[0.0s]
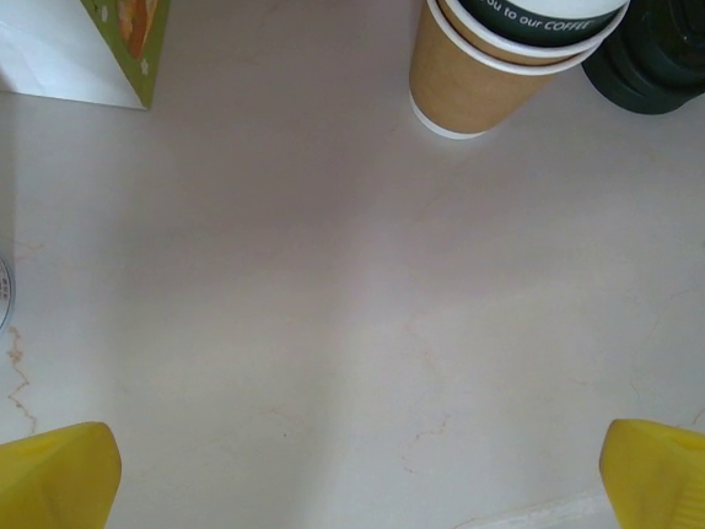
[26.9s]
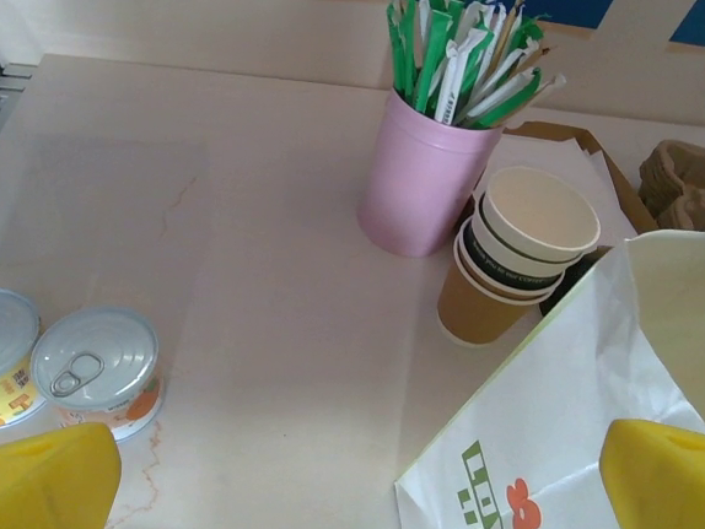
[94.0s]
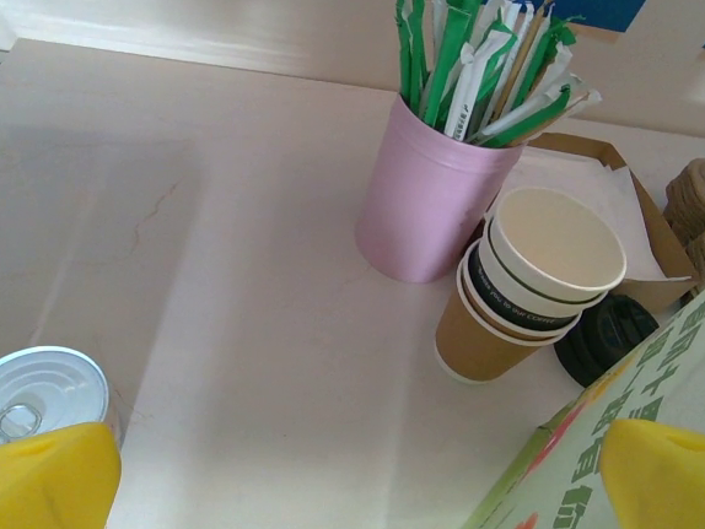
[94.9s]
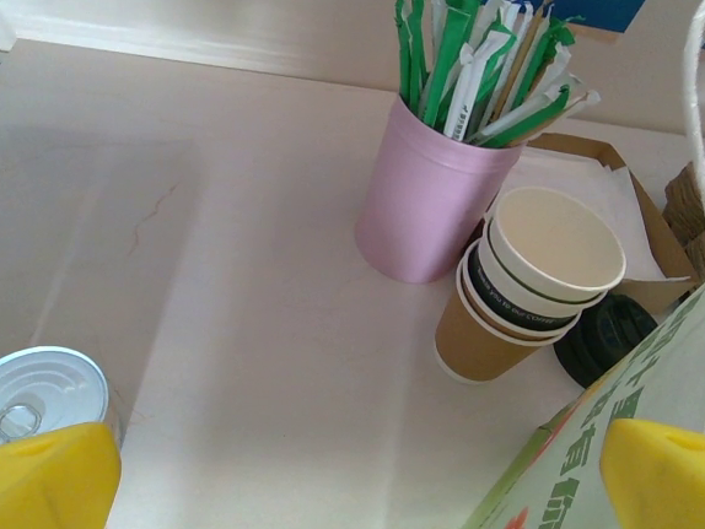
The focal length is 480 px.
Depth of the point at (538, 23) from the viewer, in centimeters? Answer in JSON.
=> {"result_cm": 34.0}
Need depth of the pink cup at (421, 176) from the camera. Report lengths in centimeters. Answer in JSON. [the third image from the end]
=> {"result_cm": 42.7}
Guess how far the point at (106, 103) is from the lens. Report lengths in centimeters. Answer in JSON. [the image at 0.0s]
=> {"result_cm": 27.1}
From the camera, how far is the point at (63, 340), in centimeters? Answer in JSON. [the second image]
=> {"result_cm": 31.2}
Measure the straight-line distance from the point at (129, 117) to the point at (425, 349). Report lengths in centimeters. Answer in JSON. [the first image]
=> {"result_cm": 21.4}
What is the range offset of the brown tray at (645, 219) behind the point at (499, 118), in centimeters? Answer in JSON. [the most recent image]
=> {"result_cm": 17.2}
